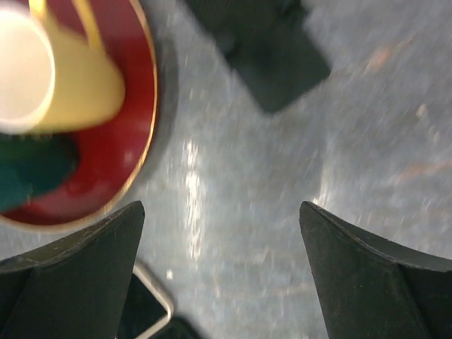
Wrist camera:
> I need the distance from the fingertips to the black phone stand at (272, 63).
About 15.8 cm
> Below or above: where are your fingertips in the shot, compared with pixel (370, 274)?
Above
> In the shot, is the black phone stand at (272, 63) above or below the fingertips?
Above
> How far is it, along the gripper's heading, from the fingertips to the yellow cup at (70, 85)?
About 9.3 cm
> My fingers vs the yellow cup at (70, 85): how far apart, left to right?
Left 10.7 cm
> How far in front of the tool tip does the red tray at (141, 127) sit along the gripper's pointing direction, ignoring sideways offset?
About 13.4 cm
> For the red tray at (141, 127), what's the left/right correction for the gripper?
Left 8.1 cm
